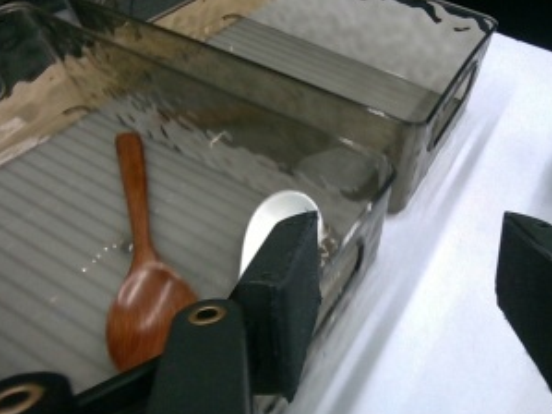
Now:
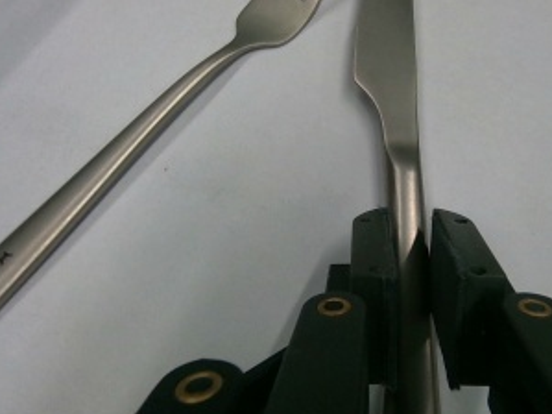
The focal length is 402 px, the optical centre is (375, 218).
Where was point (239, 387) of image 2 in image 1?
on the gripper
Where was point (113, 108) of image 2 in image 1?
out of view
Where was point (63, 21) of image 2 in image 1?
out of view
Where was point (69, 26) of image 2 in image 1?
out of view
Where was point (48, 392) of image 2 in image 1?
out of view
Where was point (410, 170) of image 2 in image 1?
out of view
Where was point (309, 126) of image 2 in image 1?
out of view
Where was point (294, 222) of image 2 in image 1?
out of view
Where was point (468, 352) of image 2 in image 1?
on the gripper
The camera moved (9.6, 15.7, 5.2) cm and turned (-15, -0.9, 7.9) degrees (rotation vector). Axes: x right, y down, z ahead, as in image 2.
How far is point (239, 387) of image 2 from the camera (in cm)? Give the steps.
Same point in image 1: it moves with the camera, so can't triangulate
Estimated depth ≈ 5.4 cm
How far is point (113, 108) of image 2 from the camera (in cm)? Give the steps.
Same point in image 1: out of view, so can't triangulate
Estimated depth ≈ 12.9 cm
